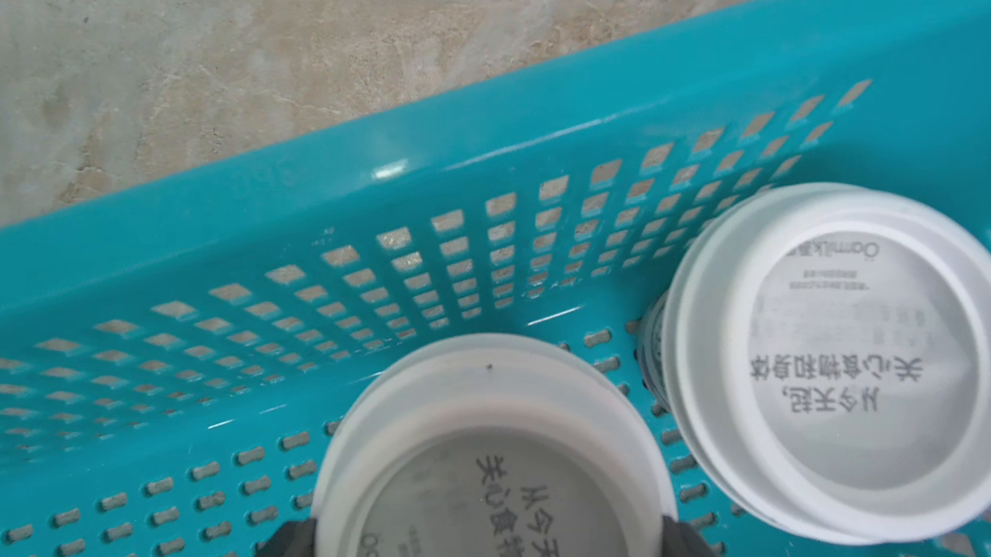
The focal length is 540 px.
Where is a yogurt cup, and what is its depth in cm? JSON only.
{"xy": [840, 367], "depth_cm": 10.9}
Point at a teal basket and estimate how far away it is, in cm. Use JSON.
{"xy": [45, 410], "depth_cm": 13.1}
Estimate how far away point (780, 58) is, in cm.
9.0
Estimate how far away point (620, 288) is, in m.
0.18
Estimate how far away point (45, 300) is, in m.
0.08
